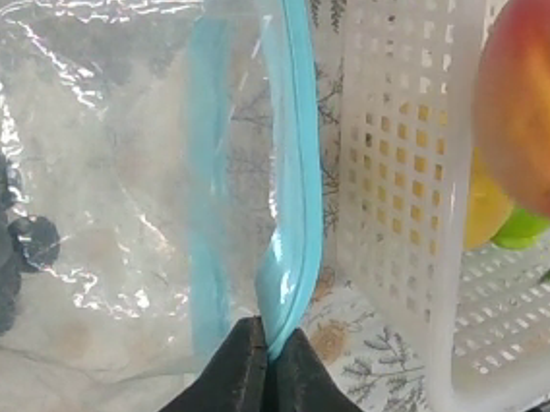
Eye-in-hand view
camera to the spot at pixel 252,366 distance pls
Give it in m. Roughly 0.11 m from the viewpoint.
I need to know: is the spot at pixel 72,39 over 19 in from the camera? no
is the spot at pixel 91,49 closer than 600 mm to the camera yes
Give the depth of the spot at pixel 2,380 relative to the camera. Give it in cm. About 30 cm.
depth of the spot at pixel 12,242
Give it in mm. Roughly 287 mm.
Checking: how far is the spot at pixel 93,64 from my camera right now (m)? The camera is 0.29 m from the spot at pixel 93,64.
